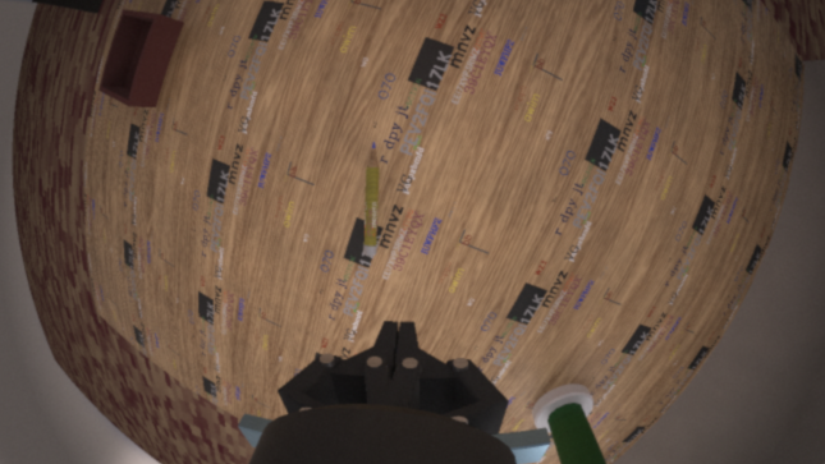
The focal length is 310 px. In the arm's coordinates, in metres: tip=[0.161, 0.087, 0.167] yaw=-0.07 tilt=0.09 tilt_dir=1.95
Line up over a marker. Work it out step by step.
Marker: at (371, 203)
Spot straight below the gripper: (424, 219)
Error right in the picture ≈ -0.048 m
Error up in the picture ≈ 0.017 m
Picture right, in the arm's axes = (cos(yaw), sin(yaw)) = (cos(-0.07), sin(-0.07)) = (0.998, -0.070)
Picture up, in the arm's axes = (-sin(yaw), cos(yaw)) = (0.070, 0.998)
Move = error right · picture right + error up · picture up = -0.048 · (0.998, -0.070) + 0.017 · (0.070, 0.998) = (-0.047, 0.020) m
New position = tip + move = (0.161, 0.087) + (-0.047, 0.020) = (0.114, 0.107) m
Length of the move = √((-0.047)² + 0.020²) = 0.051 m
Already lined up (within 0.02 m)? 0.051 ≥ 0.02, so no
